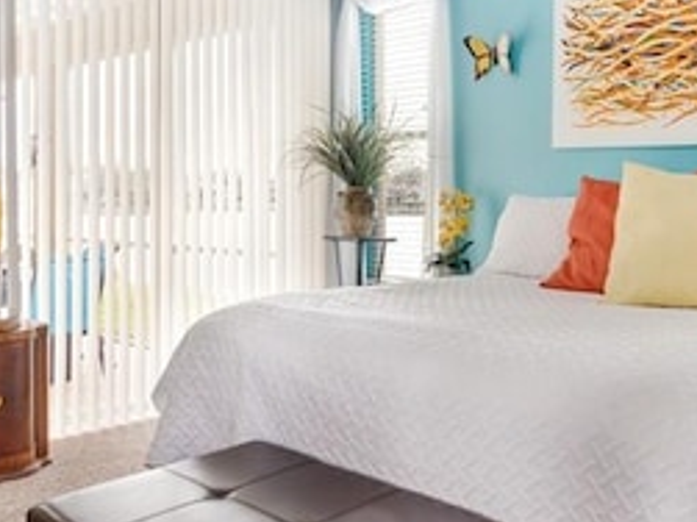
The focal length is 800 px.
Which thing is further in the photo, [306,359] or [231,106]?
[231,106]

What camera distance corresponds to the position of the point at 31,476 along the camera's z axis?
335 cm

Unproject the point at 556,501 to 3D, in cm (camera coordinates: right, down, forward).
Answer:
(40, 45, 150)

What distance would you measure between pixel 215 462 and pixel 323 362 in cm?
34

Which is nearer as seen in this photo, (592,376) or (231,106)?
(592,376)

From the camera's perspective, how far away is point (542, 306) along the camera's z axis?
239 centimetres

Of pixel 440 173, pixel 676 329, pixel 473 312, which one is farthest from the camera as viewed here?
pixel 440 173

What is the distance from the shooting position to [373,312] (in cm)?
233

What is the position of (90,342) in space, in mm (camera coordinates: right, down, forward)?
(-1142, 357, 3896)

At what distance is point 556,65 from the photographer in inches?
144

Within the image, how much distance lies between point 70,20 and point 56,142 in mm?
547

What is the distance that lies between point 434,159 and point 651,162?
48.0 inches

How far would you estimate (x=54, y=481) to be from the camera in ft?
10.7

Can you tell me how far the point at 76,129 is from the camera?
375 centimetres

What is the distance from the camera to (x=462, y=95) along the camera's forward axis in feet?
13.6

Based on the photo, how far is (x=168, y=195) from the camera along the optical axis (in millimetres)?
4052

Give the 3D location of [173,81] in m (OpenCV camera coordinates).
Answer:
(-0.83, -0.89, 4.03)

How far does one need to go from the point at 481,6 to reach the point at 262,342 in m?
2.50

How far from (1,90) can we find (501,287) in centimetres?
226

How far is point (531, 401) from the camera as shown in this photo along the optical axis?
1575 millimetres

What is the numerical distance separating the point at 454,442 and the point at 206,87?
9.63 ft

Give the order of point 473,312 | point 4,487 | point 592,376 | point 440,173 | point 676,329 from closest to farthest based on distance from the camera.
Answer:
point 592,376
point 676,329
point 473,312
point 4,487
point 440,173

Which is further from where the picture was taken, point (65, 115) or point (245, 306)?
point (65, 115)
